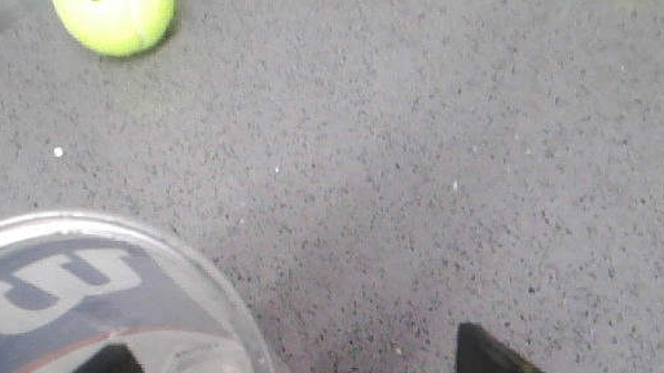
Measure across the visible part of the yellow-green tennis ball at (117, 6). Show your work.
Real span ≈ 6.8 cm
Endpoints: (55, 6), (172, 6)
Span in pixels = 172 − 55 = 117 px
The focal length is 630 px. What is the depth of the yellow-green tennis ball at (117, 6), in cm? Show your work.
Depth = focal length × real span / span in pixels = 630 × 6.8 / 117 = 36.6 cm
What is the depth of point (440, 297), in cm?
31.9
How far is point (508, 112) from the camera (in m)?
0.35
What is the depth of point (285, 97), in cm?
38.3
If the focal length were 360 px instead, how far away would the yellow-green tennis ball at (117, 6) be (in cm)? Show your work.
Depth = focal length × real span / span in pixels = 360 × 6.8 / 117 = 20.9 cm
